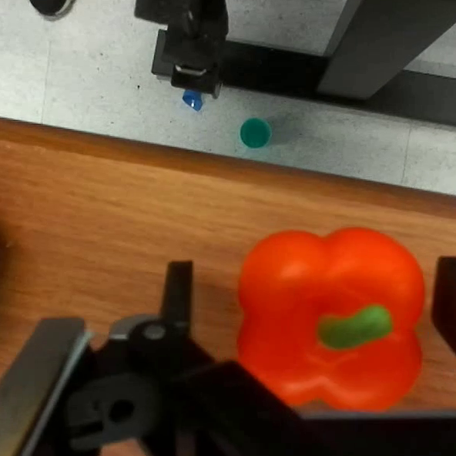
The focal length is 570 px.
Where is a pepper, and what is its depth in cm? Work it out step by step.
Pixel: (331, 289)
Opposite edges: (243, 315), (418, 320)
Apparent span = sqrt((418 - 243)**2 + (320 - 315)**2) = 175 px
Actual span ~ 4.8 cm
Depth = focal length * actual span / apparent span = 570 * 4.8 / 175 = 15.6 cm
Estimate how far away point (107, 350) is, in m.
0.120
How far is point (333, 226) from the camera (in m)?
0.179
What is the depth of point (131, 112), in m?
0.940
